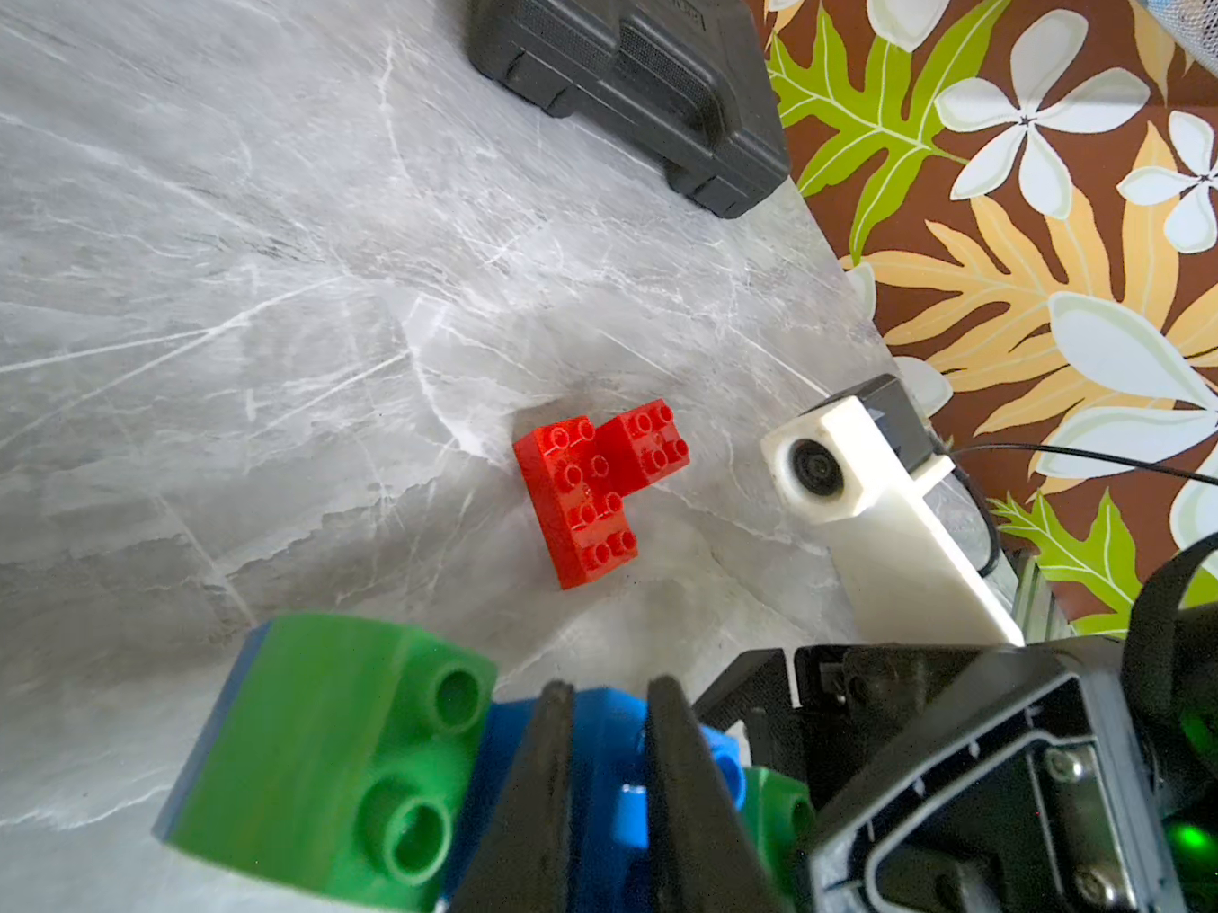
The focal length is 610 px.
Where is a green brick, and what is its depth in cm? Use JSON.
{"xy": [318, 794], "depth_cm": 8.4}
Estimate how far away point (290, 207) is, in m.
0.25
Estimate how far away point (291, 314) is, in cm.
22.9
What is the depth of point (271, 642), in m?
0.10
